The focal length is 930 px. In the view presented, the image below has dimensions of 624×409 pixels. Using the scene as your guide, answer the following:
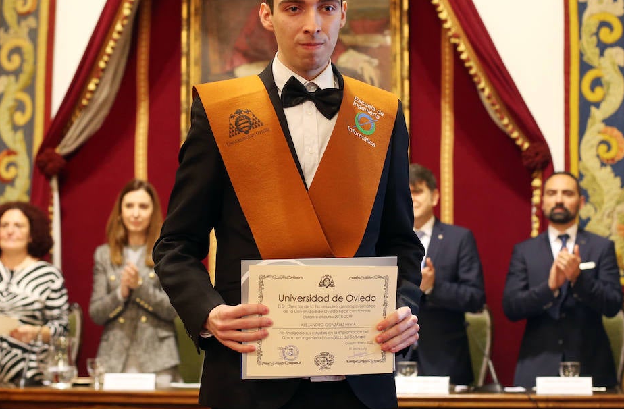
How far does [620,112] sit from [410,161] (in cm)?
119

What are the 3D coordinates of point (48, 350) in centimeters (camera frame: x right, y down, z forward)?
(-110, 61, 391)

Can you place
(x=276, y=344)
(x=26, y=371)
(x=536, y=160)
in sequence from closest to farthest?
1. (x=276, y=344)
2. (x=26, y=371)
3. (x=536, y=160)

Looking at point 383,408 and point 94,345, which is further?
point 94,345

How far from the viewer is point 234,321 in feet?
5.20

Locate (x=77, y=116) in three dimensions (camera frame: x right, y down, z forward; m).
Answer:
(-1.39, -0.52, 5.48)

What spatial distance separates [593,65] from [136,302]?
285 centimetres

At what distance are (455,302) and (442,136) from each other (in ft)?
4.87

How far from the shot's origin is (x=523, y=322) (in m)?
5.18

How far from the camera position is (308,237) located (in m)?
1.67

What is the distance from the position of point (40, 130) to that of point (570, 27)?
316cm

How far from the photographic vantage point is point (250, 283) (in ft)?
5.23

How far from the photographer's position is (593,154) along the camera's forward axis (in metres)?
5.17

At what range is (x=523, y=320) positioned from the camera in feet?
16.9

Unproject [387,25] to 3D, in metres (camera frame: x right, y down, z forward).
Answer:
(0.44, -1.04, 5.38)

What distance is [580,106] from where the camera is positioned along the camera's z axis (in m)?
5.22

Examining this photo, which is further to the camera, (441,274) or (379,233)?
(441,274)

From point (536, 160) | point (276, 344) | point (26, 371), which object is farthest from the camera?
point (536, 160)

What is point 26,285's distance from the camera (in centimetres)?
427

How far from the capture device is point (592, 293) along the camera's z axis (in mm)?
4034

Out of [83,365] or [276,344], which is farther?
[83,365]

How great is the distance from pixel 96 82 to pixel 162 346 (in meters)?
1.85

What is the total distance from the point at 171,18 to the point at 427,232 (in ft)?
7.45
